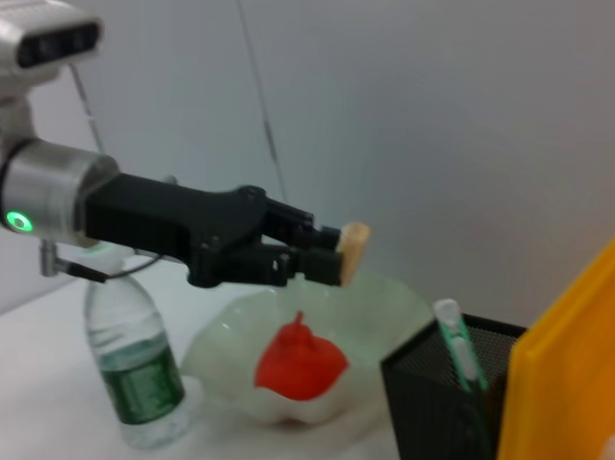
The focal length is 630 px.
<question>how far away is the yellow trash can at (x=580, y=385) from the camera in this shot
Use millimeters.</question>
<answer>385 mm</answer>
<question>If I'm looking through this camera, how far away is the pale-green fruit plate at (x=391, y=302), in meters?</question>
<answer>0.597 m</answer>
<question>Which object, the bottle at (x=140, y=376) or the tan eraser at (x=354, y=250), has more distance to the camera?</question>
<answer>the bottle</answer>
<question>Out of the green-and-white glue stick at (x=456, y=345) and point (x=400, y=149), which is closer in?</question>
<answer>the green-and-white glue stick at (x=456, y=345)</answer>
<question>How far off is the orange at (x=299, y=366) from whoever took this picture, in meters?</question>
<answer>0.511 m</answer>
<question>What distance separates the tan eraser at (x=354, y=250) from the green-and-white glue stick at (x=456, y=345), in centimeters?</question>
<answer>8.8 cm</answer>
